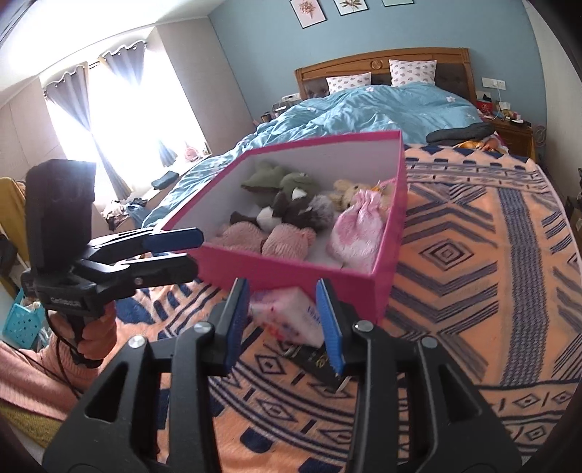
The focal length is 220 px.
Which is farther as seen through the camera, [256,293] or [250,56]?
[250,56]

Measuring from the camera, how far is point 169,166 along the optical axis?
7.866 feet

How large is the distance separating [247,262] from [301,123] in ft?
5.27

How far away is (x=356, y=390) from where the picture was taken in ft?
0.50

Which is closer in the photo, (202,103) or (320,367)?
(320,367)

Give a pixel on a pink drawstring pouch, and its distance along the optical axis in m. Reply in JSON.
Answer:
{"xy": [358, 227], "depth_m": 0.243}

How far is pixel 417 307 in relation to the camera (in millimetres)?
186

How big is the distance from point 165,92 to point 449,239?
296.2 cm

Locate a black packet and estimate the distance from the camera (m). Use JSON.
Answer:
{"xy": [317, 360], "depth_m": 0.172}

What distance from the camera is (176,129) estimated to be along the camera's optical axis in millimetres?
2327

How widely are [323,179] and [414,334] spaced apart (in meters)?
0.28

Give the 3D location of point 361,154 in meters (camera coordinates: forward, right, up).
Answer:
(0.310, 0.118, 0.110)

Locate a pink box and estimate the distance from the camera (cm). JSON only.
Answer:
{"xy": [302, 273], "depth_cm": 15.5}

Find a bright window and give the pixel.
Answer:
(120,120)

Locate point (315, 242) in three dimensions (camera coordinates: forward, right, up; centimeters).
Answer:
(29.9, 4.4, -1.9)

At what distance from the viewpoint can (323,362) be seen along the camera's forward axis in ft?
0.55

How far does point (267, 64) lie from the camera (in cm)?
216.6

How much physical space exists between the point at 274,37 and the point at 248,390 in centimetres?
286.5

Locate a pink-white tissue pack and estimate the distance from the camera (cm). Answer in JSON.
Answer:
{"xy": [291, 313], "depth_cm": 16.3}

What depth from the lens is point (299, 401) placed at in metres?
0.16

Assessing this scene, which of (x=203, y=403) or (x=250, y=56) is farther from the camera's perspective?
(x=250, y=56)

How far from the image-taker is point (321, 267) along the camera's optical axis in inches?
5.54
